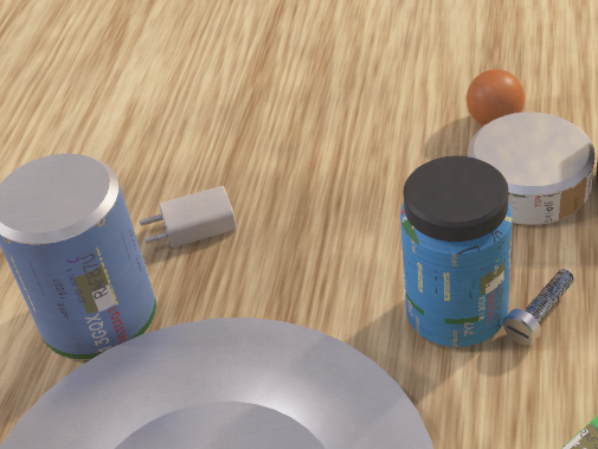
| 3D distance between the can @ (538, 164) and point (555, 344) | 12.9 cm. |
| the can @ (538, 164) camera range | 68.4 cm. |
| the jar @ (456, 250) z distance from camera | 56.4 cm. |
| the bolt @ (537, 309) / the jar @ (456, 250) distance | 8.7 cm. |
